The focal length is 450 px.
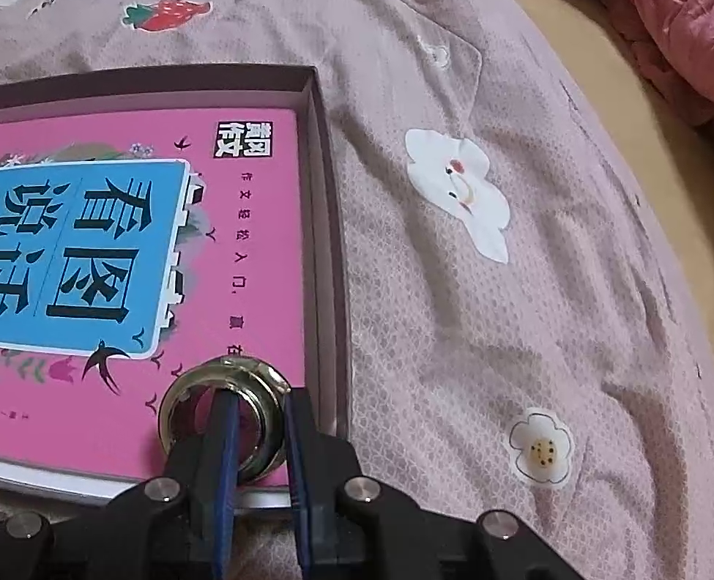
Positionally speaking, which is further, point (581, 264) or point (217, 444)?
point (581, 264)

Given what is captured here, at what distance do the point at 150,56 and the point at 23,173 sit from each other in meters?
0.127

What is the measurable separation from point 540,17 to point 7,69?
0.561m

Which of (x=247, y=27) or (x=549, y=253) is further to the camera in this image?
(x=247, y=27)

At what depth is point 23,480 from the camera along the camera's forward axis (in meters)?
0.117

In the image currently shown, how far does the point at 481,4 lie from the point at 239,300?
0.342 m

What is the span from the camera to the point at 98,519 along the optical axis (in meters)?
0.057

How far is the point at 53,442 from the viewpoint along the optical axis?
0.131m

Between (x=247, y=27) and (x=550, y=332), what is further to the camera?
(x=247, y=27)

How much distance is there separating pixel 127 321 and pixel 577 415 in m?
0.200

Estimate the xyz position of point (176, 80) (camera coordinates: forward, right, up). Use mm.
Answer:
(226, -101, 124)

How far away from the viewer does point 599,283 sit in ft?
0.729

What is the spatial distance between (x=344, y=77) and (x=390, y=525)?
266mm

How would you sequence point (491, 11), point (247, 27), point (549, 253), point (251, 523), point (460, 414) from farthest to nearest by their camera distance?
1. point (491, 11)
2. point (247, 27)
3. point (549, 253)
4. point (460, 414)
5. point (251, 523)

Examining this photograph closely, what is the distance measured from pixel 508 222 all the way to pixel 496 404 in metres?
0.111

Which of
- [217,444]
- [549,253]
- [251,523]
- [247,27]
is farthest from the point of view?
[247,27]

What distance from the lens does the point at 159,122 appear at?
0.755ft

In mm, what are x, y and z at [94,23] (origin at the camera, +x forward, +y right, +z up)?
(267, -198, 217)

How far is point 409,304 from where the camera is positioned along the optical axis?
0.664 feet

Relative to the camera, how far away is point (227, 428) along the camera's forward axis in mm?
93

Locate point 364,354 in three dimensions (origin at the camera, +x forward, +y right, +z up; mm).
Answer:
(183, 3, -26)

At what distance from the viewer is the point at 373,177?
9.23 inches

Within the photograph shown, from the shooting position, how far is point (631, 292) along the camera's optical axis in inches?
8.72
